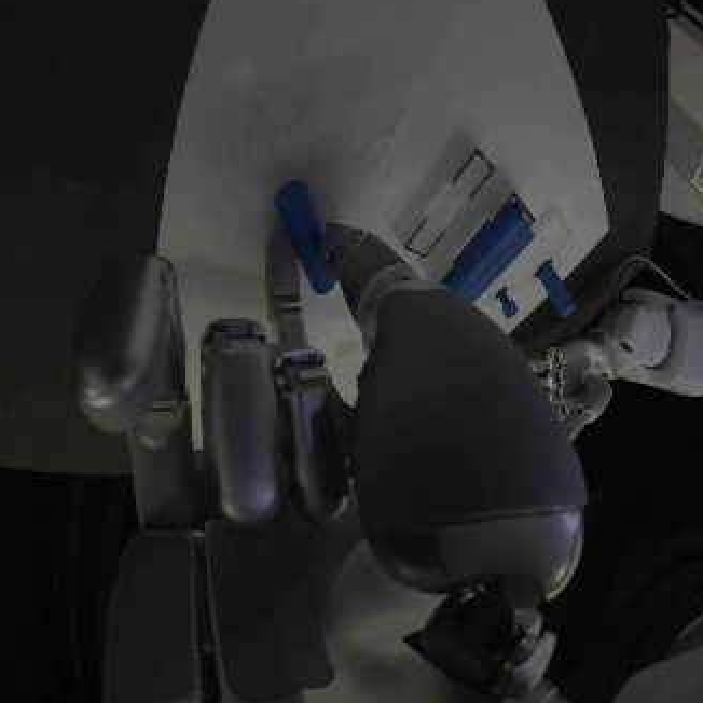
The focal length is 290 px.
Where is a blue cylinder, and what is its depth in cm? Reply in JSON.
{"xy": [509, 233], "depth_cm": 14.4}
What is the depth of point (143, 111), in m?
0.077
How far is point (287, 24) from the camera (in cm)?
7.6
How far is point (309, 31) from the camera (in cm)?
7.9
